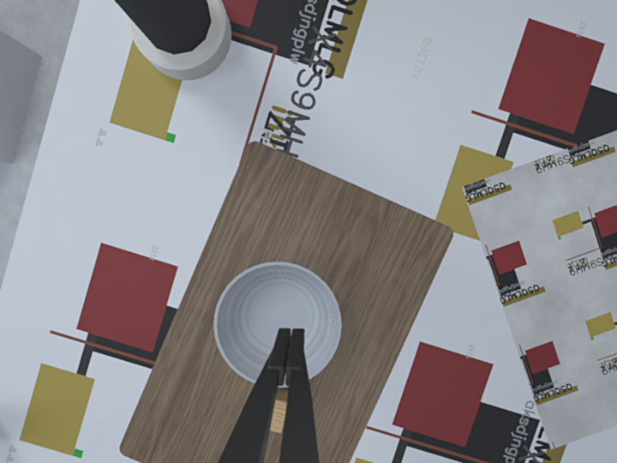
Input: What is the depth value of the bowl at pixel 272,309? Answer in meters. No need to be exact.
Output: around 0.26m
Input: Measure point 86,288 to the bowl at pixel 272,309, straight line. Answer in meters. No need to be exact.
Output: around 0.19m
Input: dist point 312,6 to point 385,453? Answer in meters. No need to be exact.
Output: around 0.47m
Input: What's the camera depth reading for point 608,442? Answer in meters. No need to be exact.
Output: around 0.27m
Input: How far off is point 86,288 from whoever took this picture? Answer in meters. No need to be exact.
Output: around 0.26m
Input: Distance of point 385,453 from the lens? Answer in meters. No need to be exact.
Output: around 0.27m
Input: How far does the camera sit from point 312,6? Answer in meters. No need to be exact.
Output: around 0.25m
